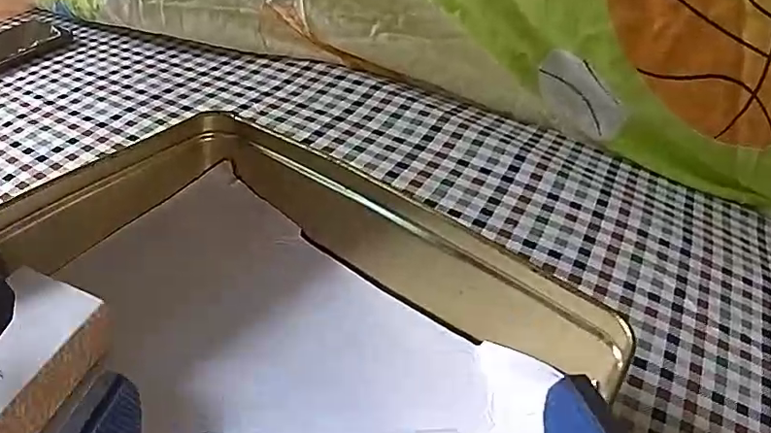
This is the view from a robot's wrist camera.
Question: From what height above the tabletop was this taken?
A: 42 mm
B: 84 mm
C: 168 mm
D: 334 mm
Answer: C

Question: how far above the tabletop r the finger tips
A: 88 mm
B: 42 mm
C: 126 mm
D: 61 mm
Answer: D

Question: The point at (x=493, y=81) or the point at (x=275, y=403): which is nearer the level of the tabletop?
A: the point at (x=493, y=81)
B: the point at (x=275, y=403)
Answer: B

